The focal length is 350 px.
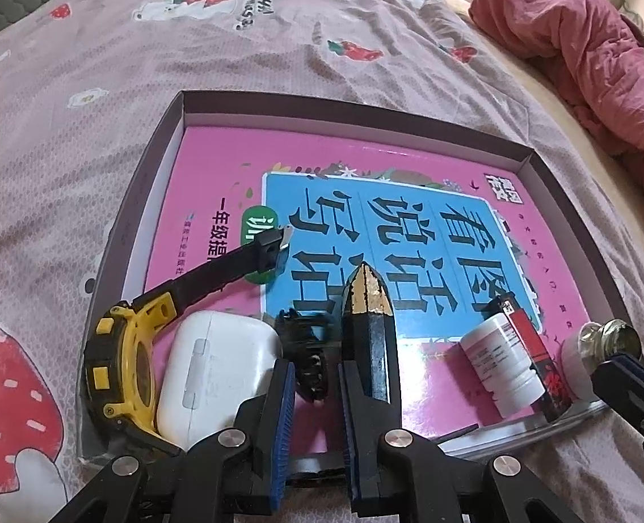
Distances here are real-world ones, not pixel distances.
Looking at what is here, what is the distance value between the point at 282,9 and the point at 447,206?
0.411m

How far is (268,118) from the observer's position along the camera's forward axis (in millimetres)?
235

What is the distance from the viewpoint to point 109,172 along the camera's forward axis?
0.614 ft

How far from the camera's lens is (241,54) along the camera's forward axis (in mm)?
311

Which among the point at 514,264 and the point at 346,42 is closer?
the point at 514,264

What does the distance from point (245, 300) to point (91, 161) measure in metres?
0.147

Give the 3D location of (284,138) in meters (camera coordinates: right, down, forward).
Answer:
(-0.026, -0.087, 0.237)

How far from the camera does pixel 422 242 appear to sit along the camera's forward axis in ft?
0.671

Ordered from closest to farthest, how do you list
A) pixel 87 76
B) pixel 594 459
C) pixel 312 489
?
1. pixel 312 489
2. pixel 594 459
3. pixel 87 76

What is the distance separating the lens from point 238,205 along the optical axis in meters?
0.193

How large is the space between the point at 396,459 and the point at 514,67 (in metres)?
0.874

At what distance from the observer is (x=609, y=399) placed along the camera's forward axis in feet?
0.379

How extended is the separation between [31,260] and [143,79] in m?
0.200

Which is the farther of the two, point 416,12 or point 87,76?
point 416,12

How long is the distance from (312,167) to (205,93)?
9.3cm

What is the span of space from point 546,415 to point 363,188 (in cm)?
17.6

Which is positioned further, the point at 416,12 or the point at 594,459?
the point at 416,12

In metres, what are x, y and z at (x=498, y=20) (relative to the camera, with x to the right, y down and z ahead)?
(0.487, -0.677, 0.710)

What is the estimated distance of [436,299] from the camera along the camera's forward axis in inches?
7.14

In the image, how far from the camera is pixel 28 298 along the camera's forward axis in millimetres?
132

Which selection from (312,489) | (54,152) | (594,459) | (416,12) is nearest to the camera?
(312,489)

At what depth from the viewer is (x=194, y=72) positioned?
279 millimetres

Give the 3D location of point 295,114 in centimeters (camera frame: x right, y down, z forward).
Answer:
(-1.8, -10.6, 23.6)
